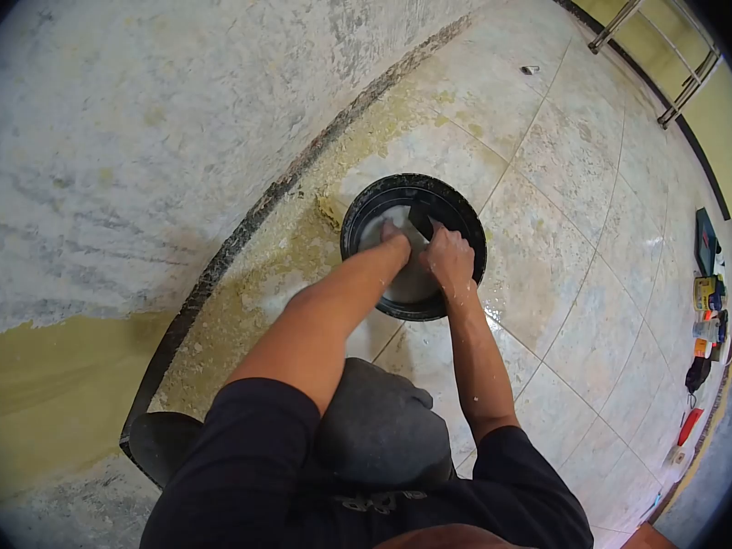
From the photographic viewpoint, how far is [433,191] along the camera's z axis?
0.468 m

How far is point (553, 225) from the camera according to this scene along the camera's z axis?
66.5 centimetres

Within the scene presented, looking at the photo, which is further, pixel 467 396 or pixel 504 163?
pixel 504 163

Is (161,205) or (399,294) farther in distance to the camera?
(399,294)

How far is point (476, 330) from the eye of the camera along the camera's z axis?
0.379 meters

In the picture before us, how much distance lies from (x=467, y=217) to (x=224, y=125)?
1.380ft

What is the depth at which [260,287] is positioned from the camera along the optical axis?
0.661 meters

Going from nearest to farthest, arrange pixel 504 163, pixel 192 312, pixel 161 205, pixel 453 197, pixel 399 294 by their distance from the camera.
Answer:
pixel 161 205
pixel 453 197
pixel 399 294
pixel 192 312
pixel 504 163

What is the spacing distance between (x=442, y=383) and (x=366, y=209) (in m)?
0.454

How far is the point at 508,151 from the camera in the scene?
0.685 metres

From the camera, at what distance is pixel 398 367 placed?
64.5 cm

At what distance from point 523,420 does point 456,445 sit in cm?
20.8

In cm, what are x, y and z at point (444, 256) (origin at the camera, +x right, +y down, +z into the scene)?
(11.7, -2.7, 40.7)

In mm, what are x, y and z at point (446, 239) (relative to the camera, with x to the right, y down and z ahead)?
(125, -54, 419)

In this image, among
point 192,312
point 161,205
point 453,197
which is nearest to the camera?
point 161,205

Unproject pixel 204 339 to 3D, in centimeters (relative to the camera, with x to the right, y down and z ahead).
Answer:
(-42.9, 17.5, 64.9)

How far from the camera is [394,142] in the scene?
68.7 centimetres

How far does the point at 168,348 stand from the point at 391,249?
25.17 inches

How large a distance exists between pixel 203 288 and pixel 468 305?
0.587 metres

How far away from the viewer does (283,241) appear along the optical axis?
0.664 meters

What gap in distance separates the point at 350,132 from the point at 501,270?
53.5 cm

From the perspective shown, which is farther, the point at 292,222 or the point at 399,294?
the point at 292,222

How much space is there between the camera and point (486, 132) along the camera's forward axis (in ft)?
2.266
